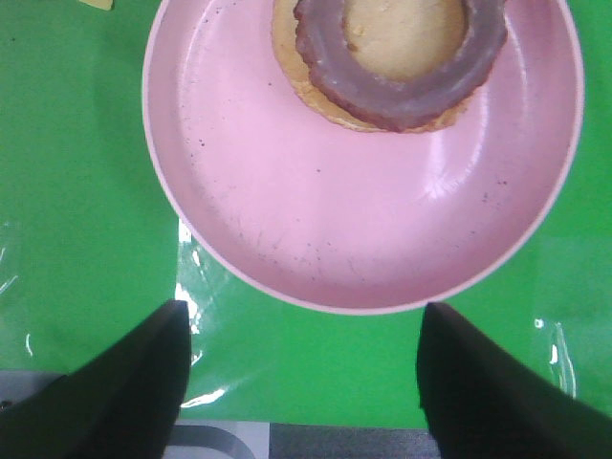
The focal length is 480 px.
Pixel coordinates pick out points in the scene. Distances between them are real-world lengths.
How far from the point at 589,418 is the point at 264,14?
23.2 cm

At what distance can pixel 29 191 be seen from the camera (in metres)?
0.259

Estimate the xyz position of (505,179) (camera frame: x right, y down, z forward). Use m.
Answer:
(0.106, -0.018, 0.255)

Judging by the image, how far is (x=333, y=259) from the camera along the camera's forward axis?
0.259m

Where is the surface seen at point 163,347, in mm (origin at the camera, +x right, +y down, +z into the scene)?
(-29, 27, 96)

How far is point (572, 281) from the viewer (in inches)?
10.54

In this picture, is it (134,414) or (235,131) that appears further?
(235,131)

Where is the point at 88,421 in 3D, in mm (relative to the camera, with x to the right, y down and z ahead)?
(-32, 31, 71)

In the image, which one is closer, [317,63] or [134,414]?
[134,414]

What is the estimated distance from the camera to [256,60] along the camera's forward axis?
25.1 cm

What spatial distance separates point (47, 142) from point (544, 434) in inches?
10.45

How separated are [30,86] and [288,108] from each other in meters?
0.137

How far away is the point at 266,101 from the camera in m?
0.253

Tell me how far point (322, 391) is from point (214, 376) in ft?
0.199

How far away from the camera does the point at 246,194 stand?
0.255 meters

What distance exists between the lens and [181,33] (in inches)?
9.53

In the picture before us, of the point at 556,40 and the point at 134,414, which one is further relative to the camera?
the point at 556,40

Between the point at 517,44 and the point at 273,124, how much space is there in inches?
5.22

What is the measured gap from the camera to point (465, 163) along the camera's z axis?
25.7cm

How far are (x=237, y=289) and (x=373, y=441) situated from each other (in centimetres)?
11.8

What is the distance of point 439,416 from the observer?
0.374 ft
